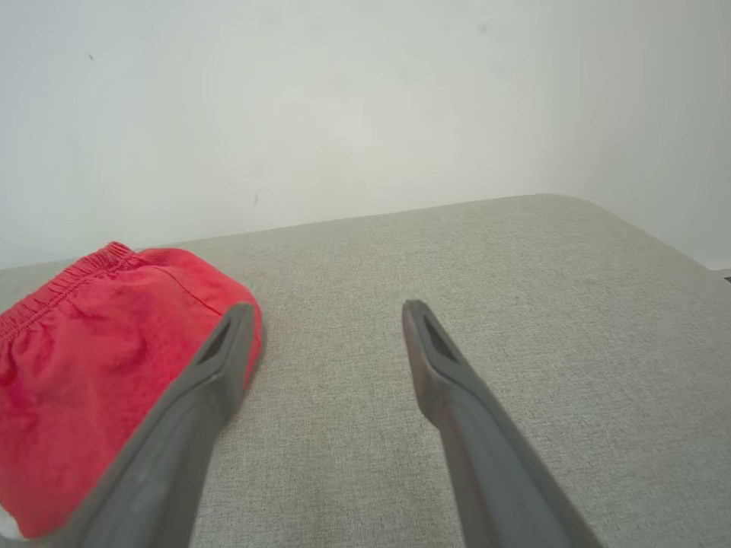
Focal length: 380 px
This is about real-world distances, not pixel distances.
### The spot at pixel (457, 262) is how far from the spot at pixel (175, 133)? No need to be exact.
About 0.50 meters.

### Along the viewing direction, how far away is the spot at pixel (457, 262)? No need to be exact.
About 0.36 meters.

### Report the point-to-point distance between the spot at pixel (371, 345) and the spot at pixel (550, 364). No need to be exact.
About 0.12 meters.

